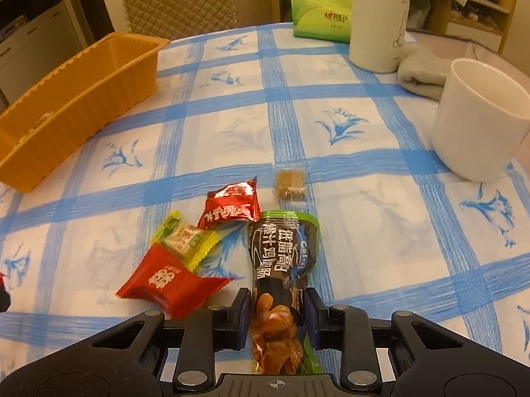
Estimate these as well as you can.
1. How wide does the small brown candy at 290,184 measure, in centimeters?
I'd say 2.2 cm.
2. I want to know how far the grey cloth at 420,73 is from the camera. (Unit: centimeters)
Looks like 26.2 cm.
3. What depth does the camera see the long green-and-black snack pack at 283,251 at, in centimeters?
About 15.0 cm from the camera.
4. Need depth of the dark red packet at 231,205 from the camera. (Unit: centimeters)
I'd estimate 19.5 cm.
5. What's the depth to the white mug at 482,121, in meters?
About 0.159 m.
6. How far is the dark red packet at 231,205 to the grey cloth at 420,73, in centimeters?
approx 25.5 cm
